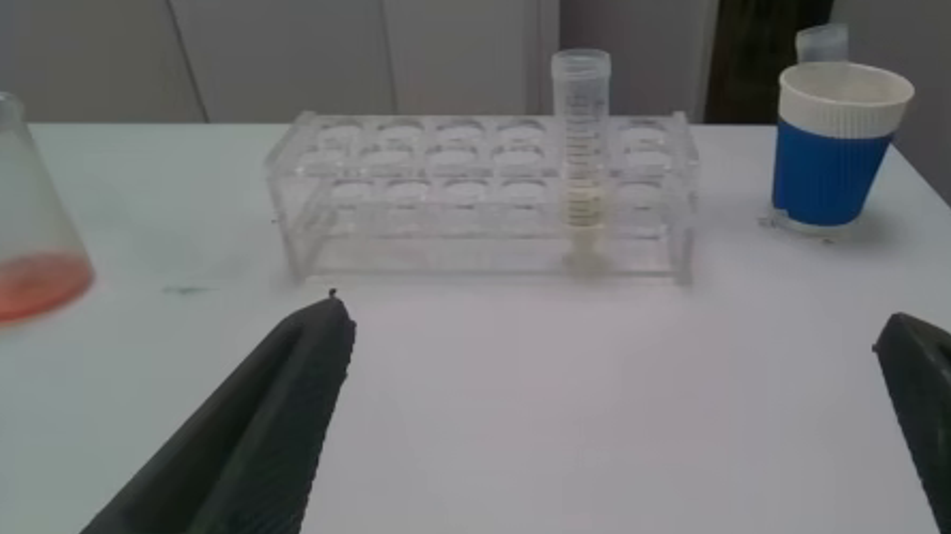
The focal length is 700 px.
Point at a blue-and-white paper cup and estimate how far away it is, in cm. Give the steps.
Position in the image: (815, 184)
Edges: (837, 228), (848, 62)
Span in the image = sqrt((848 - 837)^2 + (228 - 62)^2) = 166 px
Physical span: about 10.4 cm
Depth = focal length * physical span / span in the image = 700 * 10.4 / 166 = 43.9 cm
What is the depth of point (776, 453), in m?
0.31
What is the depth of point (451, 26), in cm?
114.6
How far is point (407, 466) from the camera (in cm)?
30.5
